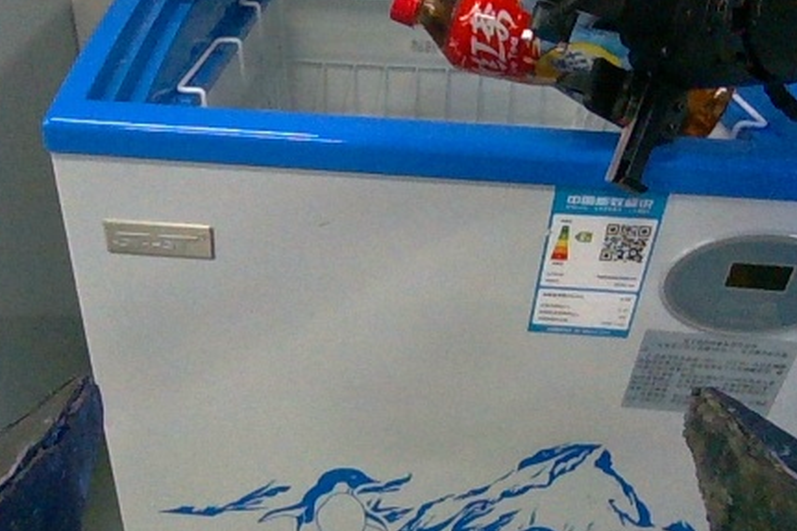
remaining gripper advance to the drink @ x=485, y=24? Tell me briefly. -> 11.8 inches from the fingertips.
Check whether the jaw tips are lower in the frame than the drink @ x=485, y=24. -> Yes.
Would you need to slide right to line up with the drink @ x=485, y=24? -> Yes
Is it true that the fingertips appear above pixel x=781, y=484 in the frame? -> Yes.
